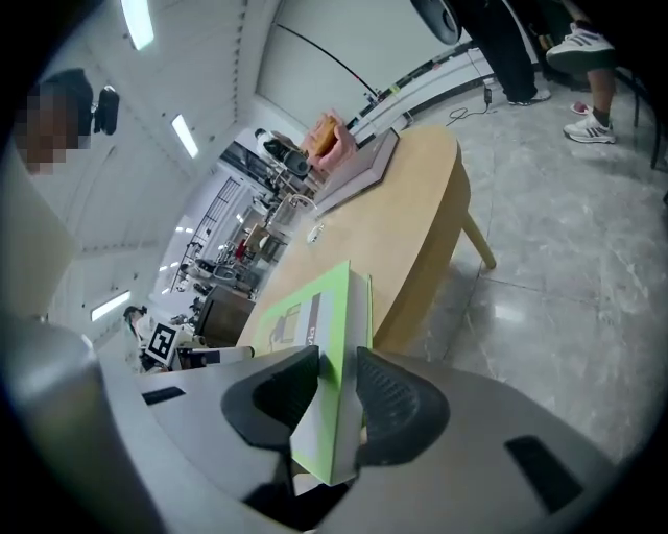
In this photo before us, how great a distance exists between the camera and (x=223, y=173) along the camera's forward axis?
3.866 meters

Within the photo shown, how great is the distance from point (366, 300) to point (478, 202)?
30.68 inches

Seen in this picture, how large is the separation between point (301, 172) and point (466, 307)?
281.0cm

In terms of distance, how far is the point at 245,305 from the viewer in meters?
1.838

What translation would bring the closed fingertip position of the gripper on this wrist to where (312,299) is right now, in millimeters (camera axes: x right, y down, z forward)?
(-16, -26, 34)

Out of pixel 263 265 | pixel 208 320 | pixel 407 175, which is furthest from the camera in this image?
pixel 263 265

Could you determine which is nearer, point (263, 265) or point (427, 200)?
point (427, 200)

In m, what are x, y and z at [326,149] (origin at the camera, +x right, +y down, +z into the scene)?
(-0.160, -1.615, 1.803)

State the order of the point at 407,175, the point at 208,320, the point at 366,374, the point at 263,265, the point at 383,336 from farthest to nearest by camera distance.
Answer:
the point at 263,265, the point at 208,320, the point at 407,175, the point at 383,336, the point at 366,374

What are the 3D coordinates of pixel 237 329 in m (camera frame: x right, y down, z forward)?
(-1.197, 0.698, 1.630)

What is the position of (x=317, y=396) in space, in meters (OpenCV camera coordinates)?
(-0.015, 0.091, 0.095)

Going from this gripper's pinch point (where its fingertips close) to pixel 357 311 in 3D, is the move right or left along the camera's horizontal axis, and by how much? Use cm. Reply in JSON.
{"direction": "right", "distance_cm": 2.2}

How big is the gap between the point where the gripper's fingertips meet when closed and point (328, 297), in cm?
3.8

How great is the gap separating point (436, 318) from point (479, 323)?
0.473ft

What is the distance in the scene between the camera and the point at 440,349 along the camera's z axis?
425 mm

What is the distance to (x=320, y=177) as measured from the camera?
2798 millimetres

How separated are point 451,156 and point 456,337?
0.501 m

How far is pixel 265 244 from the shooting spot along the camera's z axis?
10.790 feet

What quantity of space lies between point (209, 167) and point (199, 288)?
340.6 centimetres

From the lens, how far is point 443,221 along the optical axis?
0.131 m

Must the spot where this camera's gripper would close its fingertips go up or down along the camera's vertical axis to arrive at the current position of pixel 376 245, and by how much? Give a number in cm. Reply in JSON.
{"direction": "up", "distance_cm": 8.0}

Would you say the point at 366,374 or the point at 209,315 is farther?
the point at 209,315

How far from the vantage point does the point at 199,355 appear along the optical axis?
174mm

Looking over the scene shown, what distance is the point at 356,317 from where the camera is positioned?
11.6 cm

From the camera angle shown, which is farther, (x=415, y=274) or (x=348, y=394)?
(x=415, y=274)

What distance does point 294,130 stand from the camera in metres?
2.934

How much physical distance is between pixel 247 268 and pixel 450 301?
4.760 metres
